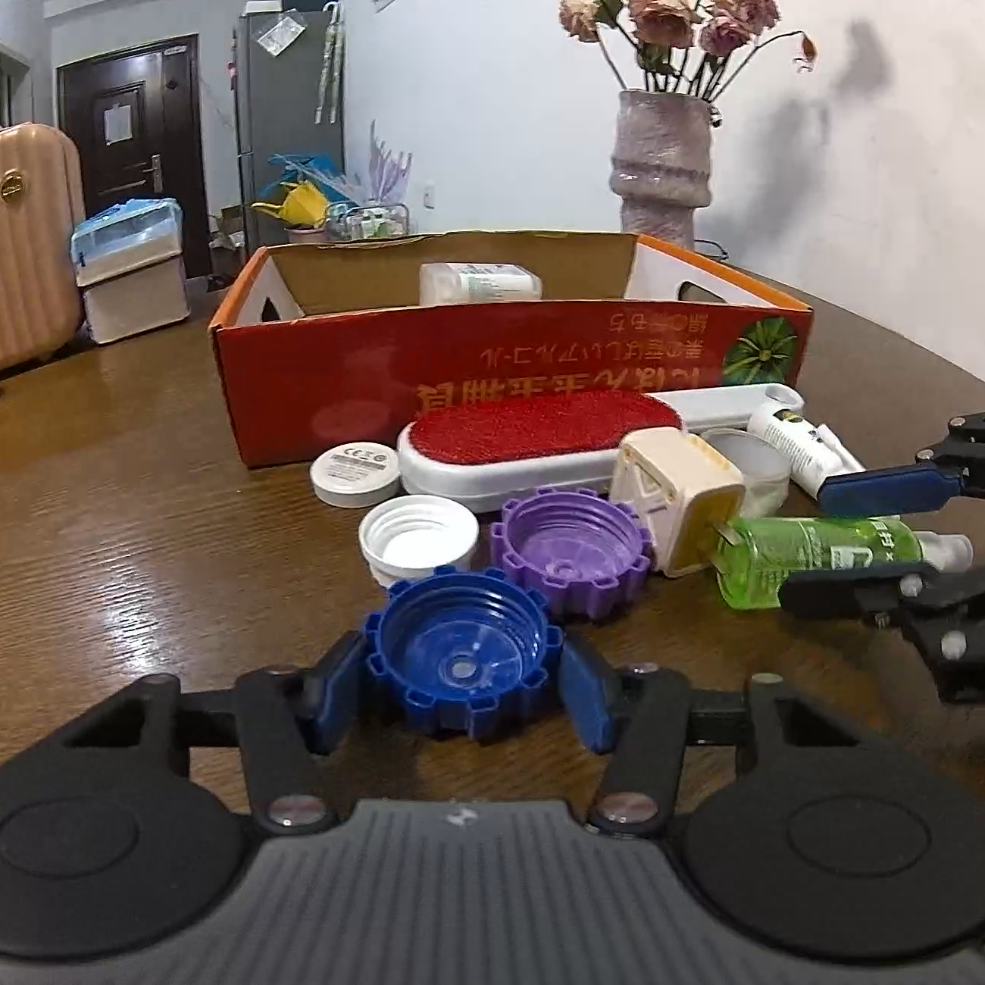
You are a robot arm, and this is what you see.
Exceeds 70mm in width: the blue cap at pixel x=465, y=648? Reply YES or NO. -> NO.
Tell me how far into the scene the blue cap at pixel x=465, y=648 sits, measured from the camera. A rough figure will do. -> 155mm.
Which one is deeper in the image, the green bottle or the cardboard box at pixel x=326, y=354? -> The cardboard box.
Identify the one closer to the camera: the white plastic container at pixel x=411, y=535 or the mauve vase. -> The white plastic container.
